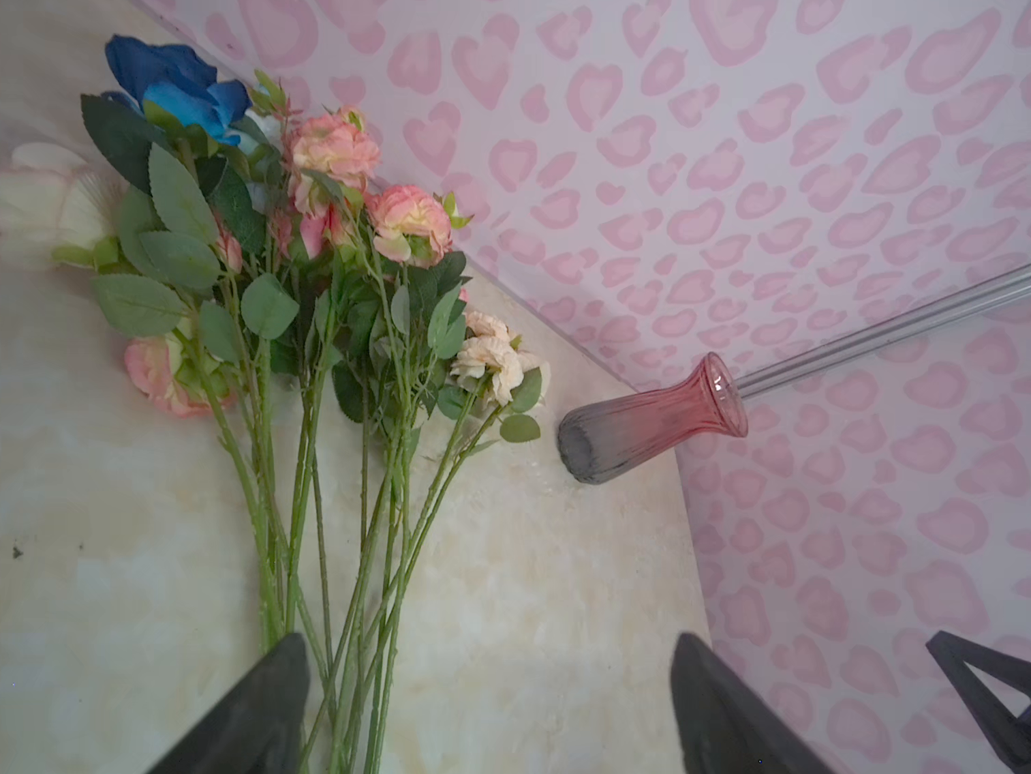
(1) Shifting my gaze from the vase to the pink bloom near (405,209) in this shot, do my eyes move right or left?
Solution: left
(2) The vase is not as close as the pink bloom to which side edge of the photo, right or left?
Solution: left
(3) Is `depth(the pink bloom) - depth(the vase)` positive or negative?
Solution: negative
